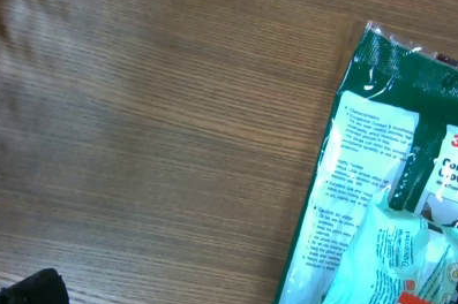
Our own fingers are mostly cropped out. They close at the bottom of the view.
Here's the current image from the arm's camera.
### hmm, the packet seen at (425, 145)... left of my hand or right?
Right.

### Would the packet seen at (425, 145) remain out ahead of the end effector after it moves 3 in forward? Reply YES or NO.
YES.

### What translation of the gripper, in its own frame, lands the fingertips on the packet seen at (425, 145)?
4.2 in right, then 1.1 in down, then 5.9 in forward.

